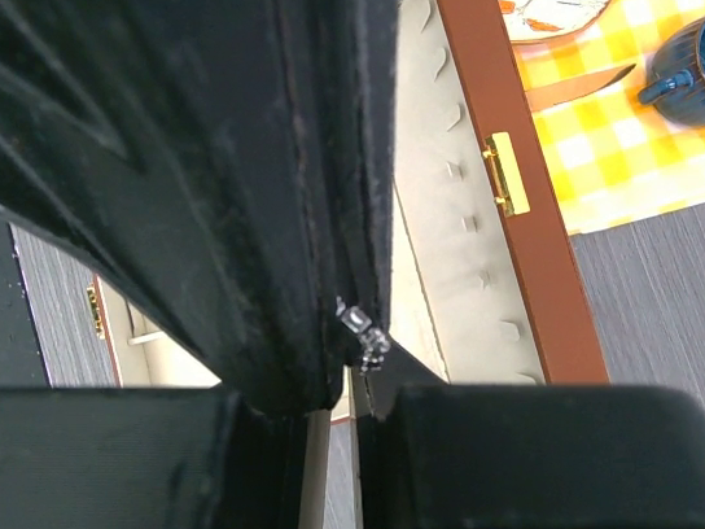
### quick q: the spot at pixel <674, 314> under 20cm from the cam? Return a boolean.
false

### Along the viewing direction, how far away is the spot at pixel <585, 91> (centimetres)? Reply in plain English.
Measured from the camera, the spot at pixel <585, 91> is 43.4cm away.

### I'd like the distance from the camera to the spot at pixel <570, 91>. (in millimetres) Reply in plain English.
Relative to the camera, the spot at pixel <570, 91> sits at a depth of 432mm.

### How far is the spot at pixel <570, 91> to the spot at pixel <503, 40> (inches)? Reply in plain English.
In the real scene, the spot at pixel <570, 91> and the spot at pixel <503, 40> are separated by 10.5in, point to point.

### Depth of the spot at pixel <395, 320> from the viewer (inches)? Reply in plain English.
From the viewpoint of this photo, the spot at pixel <395, 320> is 13.8in away.

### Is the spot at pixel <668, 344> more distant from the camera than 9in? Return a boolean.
true

